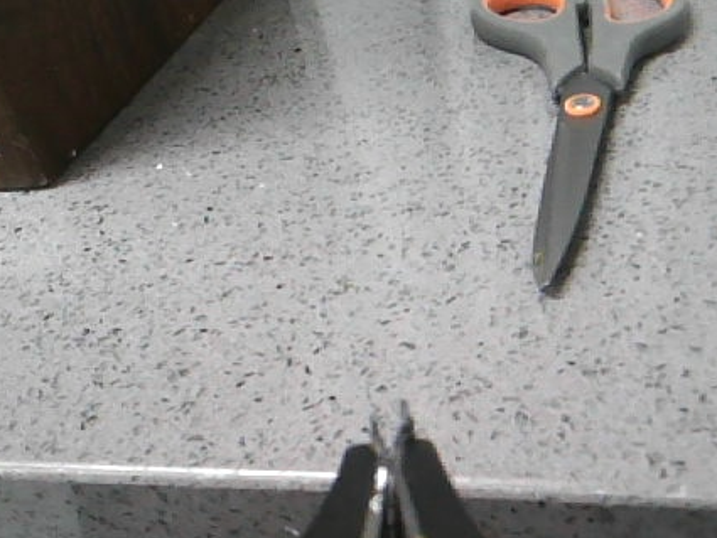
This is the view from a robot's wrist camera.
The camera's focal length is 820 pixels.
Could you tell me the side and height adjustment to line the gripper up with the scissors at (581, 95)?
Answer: 0.063m to the right, then 0.033m up
